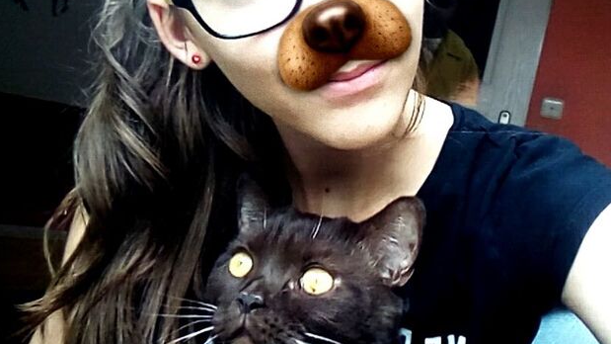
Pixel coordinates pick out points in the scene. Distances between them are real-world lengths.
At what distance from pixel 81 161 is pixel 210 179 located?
10 centimetres

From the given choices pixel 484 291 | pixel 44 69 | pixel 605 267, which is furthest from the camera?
pixel 44 69

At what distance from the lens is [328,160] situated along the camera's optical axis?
1.45 ft

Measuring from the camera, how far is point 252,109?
0.48 m

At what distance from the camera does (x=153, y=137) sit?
1.62 ft

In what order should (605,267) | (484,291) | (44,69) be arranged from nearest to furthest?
(605,267)
(484,291)
(44,69)

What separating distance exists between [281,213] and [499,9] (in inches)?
8.0

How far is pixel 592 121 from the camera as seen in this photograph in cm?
47

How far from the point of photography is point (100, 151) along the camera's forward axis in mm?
494

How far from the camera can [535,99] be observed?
476mm

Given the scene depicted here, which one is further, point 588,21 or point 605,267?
point 588,21

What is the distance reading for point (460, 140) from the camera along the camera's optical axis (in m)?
0.45

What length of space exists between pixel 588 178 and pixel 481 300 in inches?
4.0

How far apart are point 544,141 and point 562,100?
5 centimetres

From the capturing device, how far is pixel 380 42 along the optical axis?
36 centimetres

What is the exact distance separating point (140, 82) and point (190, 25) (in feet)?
0.31

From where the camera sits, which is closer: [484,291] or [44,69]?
[484,291]

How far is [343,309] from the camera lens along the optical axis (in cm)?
37

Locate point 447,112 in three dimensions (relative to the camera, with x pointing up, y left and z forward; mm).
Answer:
(41, -98, 464)

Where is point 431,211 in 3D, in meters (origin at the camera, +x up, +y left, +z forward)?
(-0.02, -0.08, 0.43)

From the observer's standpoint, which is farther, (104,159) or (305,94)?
(104,159)

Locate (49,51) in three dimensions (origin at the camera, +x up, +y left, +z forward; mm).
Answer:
(88, 188, 508)

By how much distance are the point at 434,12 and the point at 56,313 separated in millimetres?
351
